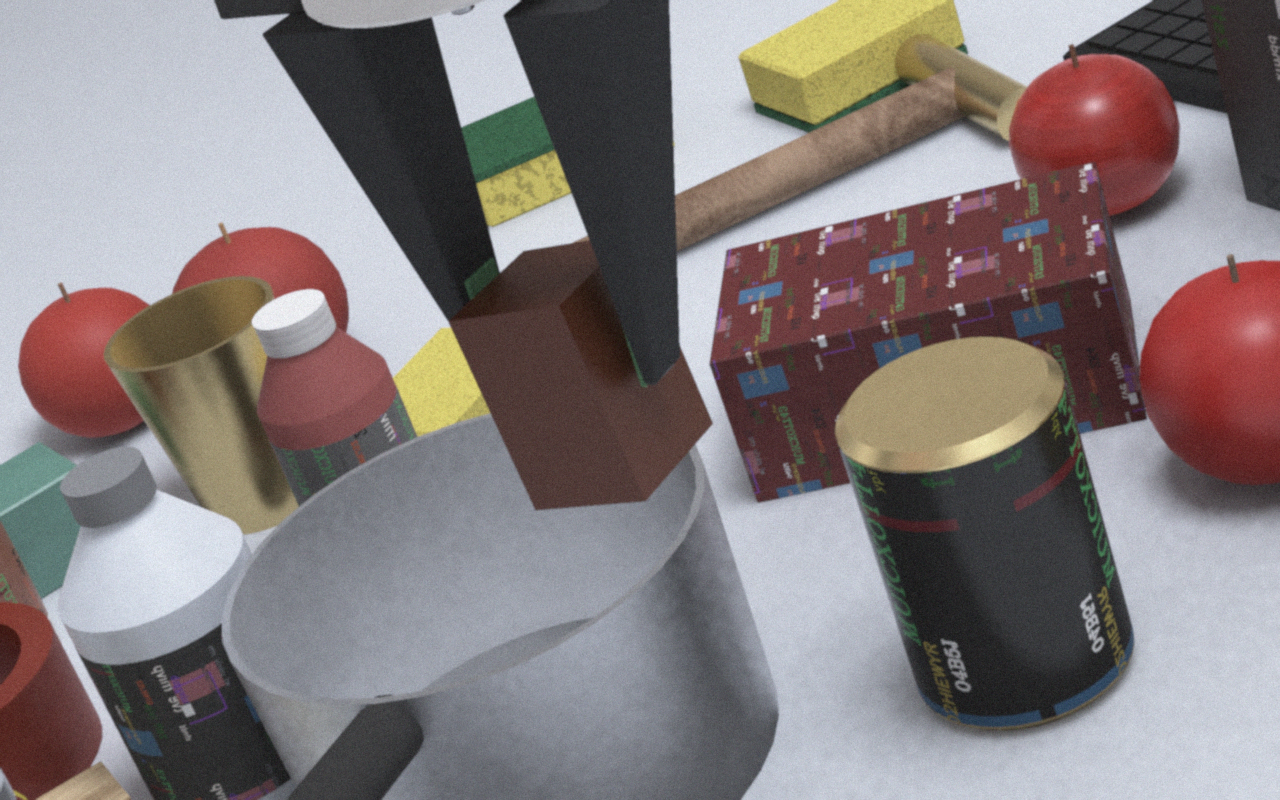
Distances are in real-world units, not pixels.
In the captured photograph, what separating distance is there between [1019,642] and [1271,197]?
33.8 centimetres

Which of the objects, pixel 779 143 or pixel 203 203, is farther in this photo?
pixel 203 203

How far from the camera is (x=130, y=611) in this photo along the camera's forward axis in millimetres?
873

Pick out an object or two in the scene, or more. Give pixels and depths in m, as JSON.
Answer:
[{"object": "bottle", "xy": [163, 633], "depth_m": 0.874}, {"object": "cup", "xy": [207, 396], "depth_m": 1.072}]

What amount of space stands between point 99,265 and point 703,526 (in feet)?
2.317

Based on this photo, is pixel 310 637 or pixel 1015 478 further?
pixel 310 637

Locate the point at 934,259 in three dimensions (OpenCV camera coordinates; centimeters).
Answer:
(11.3, -5.4, 98.8)

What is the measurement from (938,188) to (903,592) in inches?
16.12

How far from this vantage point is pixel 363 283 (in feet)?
4.292

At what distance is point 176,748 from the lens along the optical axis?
89.7cm

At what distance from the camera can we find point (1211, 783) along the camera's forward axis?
2.568 ft

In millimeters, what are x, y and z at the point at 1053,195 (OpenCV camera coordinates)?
(161, -80, 1003)

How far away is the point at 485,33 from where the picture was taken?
157.6 centimetres

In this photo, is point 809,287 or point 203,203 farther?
point 203,203

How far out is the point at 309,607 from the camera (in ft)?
3.002

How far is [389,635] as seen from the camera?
3.100 ft

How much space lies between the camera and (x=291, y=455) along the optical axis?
39.86 inches

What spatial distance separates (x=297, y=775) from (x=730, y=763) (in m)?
0.142
